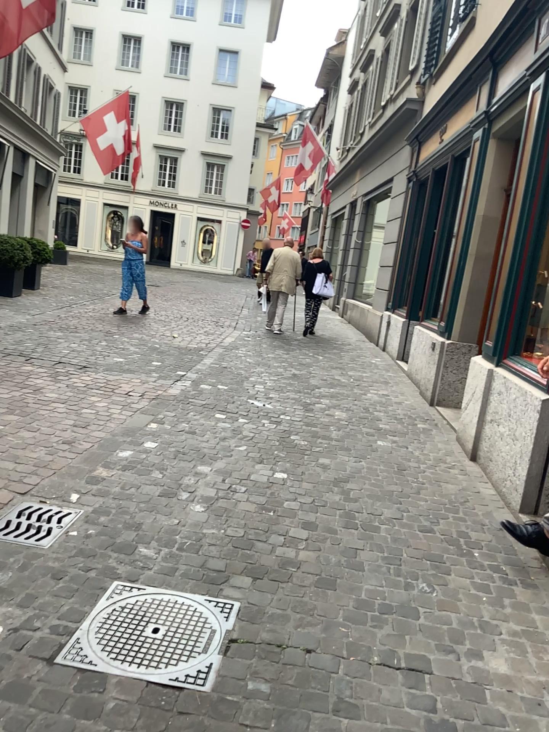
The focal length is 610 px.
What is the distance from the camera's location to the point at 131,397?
4945 millimetres

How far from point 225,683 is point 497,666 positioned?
977 mm

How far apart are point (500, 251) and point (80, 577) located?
376cm

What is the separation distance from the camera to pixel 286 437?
4512mm

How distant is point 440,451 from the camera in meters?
4.58

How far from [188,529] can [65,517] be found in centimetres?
58

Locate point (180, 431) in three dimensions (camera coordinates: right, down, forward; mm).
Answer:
(-662, 524, 4312)

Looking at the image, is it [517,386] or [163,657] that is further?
[517,386]

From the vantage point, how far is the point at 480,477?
13.3ft

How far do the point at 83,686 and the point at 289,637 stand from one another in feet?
2.35

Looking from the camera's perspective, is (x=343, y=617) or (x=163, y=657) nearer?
(x=163, y=657)

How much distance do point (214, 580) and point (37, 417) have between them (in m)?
2.23

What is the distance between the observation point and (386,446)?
180 inches

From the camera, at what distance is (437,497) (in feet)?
12.0

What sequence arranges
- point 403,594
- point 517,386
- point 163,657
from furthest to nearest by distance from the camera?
1. point 517,386
2. point 403,594
3. point 163,657

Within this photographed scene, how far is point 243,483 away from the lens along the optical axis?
3.57 metres

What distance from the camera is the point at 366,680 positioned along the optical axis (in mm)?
2000

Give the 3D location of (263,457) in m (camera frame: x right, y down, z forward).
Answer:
(-0.07, 0.66, 4.03)

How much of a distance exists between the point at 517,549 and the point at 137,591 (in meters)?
1.89

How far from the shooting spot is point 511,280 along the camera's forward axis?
14.9 ft

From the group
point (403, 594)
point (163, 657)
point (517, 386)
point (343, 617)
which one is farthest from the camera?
point (517, 386)

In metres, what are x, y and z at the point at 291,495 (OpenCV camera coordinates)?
(0.10, 0.78, 3.48)
